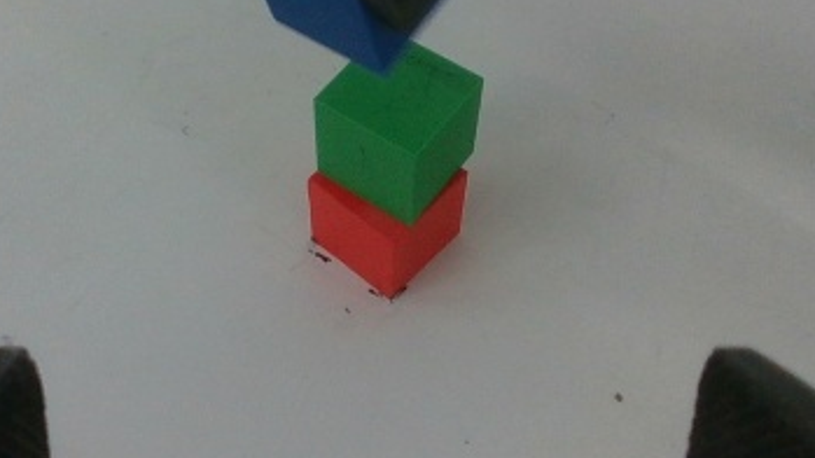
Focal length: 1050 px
In camera coordinates, the green cube at column 395, row 122 has a depth of 41 cm.
In the photo, the green cube at column 395, row 122 is found to the right of the gripper.
